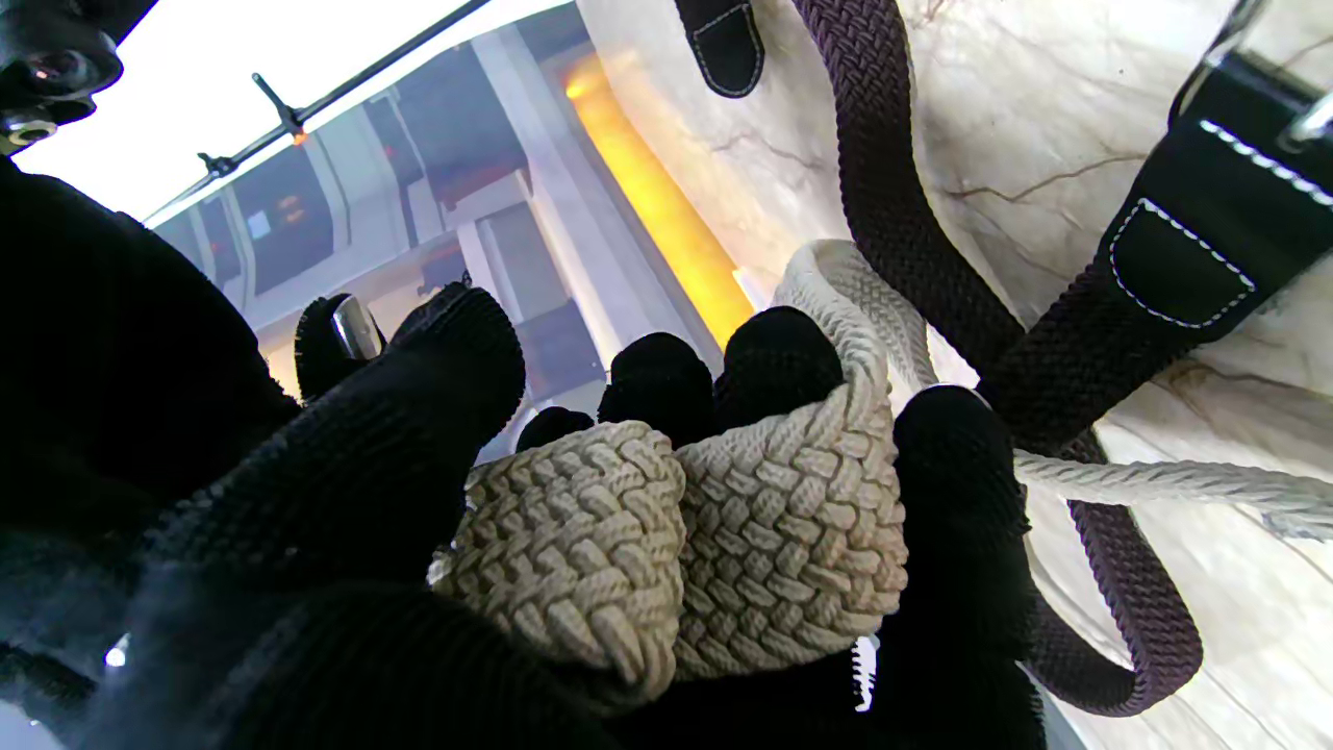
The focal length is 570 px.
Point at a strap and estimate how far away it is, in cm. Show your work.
Location: (733, 45)
Edges: (693, 54), (757, 32)
Size in pixels = √((757 - 693)² + (54 - 32)²) = 68 px
Actual size ≈ 3.2 cm
Distance = focal length × actual size / size in pixels = 570 × 3.2 / 68 = 26.8 cm
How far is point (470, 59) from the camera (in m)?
0.85
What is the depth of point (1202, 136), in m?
0.10
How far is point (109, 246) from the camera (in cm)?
12.4
